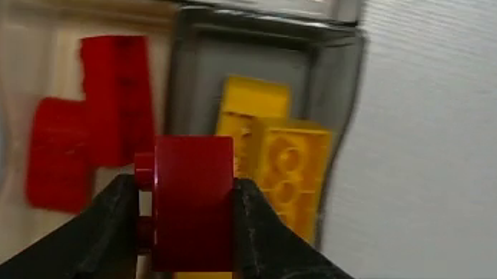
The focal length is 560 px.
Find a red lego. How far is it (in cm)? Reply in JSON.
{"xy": [118, 76], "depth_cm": 27.5}
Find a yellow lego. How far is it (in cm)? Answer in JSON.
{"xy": [290, 150], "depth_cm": 26.1}
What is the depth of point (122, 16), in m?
0.28
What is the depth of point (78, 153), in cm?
28.9
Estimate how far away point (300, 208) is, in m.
0.27
